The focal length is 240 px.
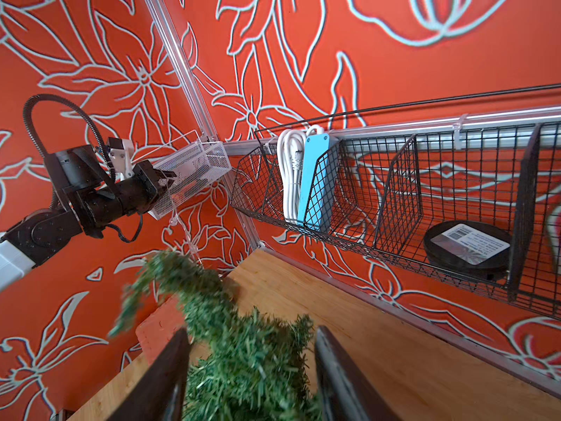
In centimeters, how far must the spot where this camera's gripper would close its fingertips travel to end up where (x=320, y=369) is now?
2.7

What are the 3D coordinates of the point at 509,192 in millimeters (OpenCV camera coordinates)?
(292, -22, 344)

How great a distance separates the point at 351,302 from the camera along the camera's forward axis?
0.62 metres

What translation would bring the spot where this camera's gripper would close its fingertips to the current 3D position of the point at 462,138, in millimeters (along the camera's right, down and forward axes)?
(229, -130, 218)

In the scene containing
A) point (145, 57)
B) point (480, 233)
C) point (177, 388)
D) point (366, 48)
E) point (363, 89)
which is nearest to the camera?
point (177, 388)

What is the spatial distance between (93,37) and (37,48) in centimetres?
12.1

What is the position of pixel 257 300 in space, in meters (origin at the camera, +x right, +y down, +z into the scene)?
(-0.077, 0.254, 0.716)

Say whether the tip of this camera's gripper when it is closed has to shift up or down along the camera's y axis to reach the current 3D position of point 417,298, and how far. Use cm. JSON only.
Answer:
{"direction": "down", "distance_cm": 12.5}

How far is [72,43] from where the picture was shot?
498mm

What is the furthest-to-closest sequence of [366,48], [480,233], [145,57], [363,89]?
1. [145,57]
2. [363,89]
3. [366,48]
4. [480,233]

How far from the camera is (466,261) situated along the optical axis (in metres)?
0.29

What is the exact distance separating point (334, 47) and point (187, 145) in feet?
1.72

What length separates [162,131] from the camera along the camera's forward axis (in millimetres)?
669

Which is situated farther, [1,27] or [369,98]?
[1,27]

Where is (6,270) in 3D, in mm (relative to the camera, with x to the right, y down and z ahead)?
(-379, 78, 283)

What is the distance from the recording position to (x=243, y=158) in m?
0.71

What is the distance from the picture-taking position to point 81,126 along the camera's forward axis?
20.93 inches

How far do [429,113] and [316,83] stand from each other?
0.19 m

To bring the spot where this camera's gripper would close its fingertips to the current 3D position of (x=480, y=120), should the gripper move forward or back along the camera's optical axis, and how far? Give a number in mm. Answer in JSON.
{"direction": "forward", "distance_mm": 204}

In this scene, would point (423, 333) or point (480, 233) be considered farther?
point (423, 333)

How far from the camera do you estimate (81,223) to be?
0.34 m

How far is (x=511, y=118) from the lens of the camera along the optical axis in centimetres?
28.2

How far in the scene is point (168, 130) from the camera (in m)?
0.68

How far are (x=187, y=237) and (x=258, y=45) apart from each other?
574 mm

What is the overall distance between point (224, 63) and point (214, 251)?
0.57 meters

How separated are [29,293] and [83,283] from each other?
110 mm

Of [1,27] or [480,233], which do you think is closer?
[480,233]
